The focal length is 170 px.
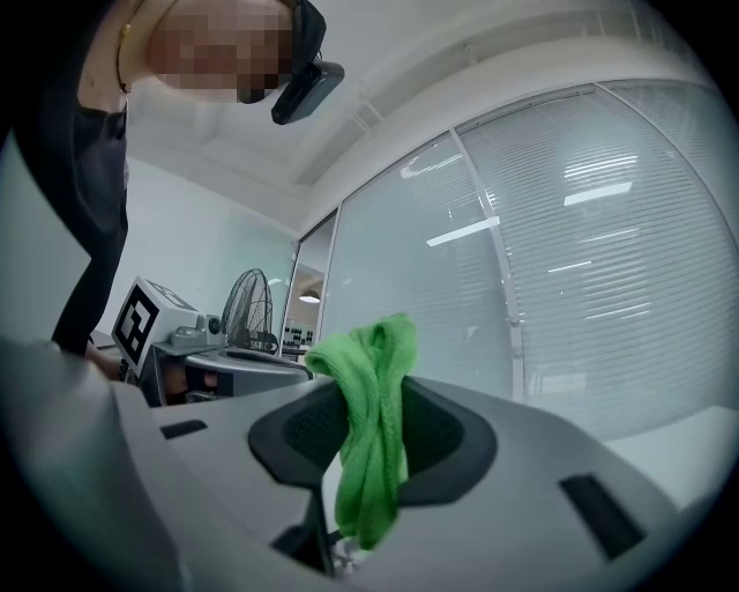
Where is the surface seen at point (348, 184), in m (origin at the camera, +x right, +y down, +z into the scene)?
(-0.302, -0.977, 1.430)

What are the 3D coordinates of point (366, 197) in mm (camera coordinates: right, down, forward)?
(-106, -688, 1178)

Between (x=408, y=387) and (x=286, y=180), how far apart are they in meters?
2.816

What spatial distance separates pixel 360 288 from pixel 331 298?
273mm

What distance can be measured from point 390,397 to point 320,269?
1.532 meters

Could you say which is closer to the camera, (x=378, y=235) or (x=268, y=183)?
(x=378, y=235)

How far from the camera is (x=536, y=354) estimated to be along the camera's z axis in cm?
38.1

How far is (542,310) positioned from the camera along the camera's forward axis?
0.398 metres

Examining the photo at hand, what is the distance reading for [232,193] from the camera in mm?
1431

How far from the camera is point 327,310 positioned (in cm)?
111.7

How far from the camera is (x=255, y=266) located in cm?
154.8

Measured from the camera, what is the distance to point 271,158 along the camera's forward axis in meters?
1.782

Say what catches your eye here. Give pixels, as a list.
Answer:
- cloth [370,451]

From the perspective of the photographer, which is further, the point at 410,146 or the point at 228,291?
the point at 228,291

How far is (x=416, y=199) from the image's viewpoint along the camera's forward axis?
0.857 m

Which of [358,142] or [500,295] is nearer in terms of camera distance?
[500,295]

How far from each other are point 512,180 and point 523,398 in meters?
0.778

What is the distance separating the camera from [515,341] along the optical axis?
434 millimetres
